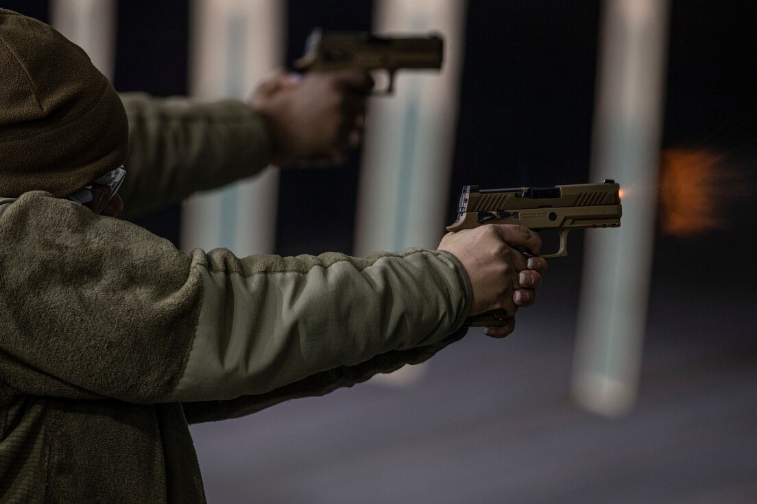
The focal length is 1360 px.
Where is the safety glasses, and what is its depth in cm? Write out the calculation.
Position in the image: (100, 190)
Opposite edges: (81, 203), (125, 172)
Span in pixels = sqrt((125 - 81)^2 + (203 - 172)^2) = 54 px
Physical span ≈ 6.0 cm
Depth = focal length * physical span / span in pixels = 1360 * 6.0 / 54 = 151.1 cm
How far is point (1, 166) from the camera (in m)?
1.41
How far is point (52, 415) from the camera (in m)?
1.42
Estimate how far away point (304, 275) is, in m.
1.45
